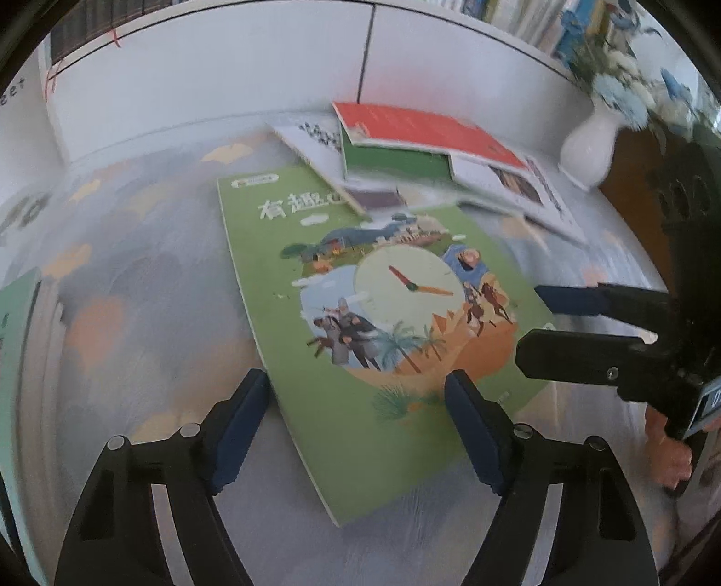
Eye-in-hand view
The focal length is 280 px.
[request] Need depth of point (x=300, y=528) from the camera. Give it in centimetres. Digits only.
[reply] 8.1
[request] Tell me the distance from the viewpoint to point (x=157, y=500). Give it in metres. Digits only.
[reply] 0.073
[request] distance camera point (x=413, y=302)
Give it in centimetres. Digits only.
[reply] 14.9
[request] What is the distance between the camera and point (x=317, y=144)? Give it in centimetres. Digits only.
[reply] 23.3
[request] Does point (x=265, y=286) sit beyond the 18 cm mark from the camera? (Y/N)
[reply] N.
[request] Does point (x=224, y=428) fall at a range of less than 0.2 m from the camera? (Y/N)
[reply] Y.
